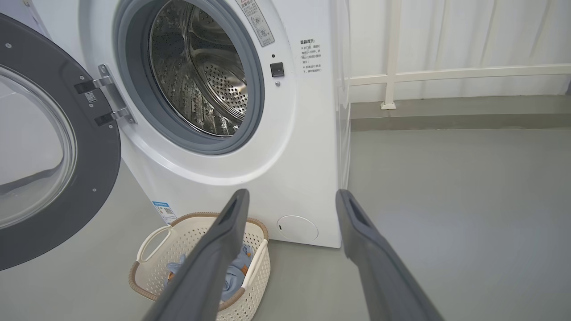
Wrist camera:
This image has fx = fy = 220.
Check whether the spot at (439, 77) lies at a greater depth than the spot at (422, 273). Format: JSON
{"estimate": true}
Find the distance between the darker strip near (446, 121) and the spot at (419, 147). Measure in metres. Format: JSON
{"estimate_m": 0.181}
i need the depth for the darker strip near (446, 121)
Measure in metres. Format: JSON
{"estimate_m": 0.899}
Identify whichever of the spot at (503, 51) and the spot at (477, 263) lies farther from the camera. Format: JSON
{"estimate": "spot at (503, 51)"}
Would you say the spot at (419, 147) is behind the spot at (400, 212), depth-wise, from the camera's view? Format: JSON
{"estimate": true}
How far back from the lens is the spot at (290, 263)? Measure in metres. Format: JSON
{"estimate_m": 0.538}
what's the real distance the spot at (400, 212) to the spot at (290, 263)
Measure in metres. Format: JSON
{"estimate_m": 0.337}
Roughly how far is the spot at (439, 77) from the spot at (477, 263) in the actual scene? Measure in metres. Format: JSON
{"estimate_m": 0.766}
